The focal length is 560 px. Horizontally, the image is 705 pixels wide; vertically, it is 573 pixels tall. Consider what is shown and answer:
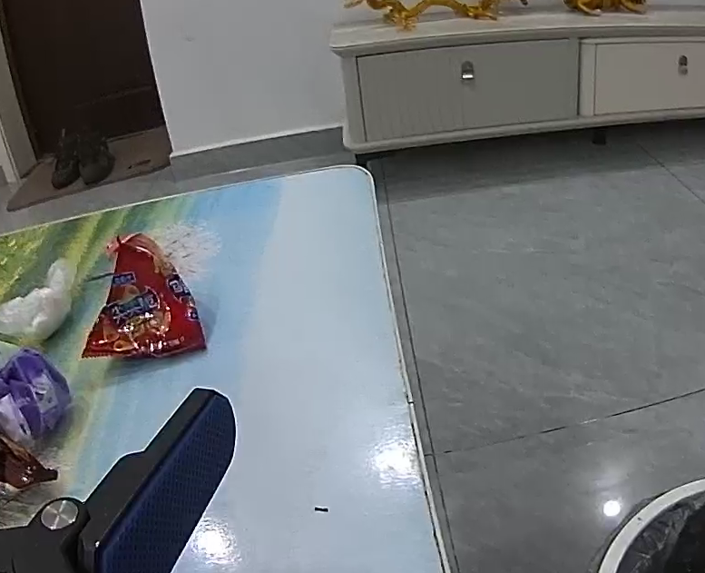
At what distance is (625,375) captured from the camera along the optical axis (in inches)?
32.66

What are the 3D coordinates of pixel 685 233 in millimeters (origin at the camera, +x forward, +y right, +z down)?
(1103, 746, -110)

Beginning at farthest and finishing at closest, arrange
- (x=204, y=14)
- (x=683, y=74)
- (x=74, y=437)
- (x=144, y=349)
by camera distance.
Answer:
(x=204, y=14) → (x=683, y=74) → (x=144, y=349) → (x=74, y=437)

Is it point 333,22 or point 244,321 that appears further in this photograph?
point 333,22

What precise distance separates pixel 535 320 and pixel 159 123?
6.346 ft

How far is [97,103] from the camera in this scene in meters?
2.239

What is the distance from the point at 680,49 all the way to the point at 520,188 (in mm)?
622

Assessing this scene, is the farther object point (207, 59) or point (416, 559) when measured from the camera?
point (207, 59)

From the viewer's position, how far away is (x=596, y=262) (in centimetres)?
108.5

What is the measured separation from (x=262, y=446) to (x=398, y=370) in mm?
86

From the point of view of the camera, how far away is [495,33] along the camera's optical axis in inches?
49.24

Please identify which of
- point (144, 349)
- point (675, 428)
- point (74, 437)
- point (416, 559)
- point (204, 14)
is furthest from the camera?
point (204, 14)

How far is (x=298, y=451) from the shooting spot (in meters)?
0.277

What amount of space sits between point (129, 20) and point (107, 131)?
0.514 meters

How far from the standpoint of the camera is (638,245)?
1103 millimetres

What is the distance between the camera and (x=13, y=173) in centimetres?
221.0

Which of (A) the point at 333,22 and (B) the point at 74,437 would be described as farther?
(A) the point at 333,22

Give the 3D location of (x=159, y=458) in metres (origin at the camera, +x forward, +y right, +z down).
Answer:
(0.095, -0.036, 0.031)

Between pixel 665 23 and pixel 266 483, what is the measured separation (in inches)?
60.70

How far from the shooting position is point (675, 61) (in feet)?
4.178

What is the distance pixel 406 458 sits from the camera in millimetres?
262

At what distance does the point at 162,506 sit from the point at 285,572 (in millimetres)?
158

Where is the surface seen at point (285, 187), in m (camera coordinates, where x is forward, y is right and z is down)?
(0.519, -0.064, -0.091)
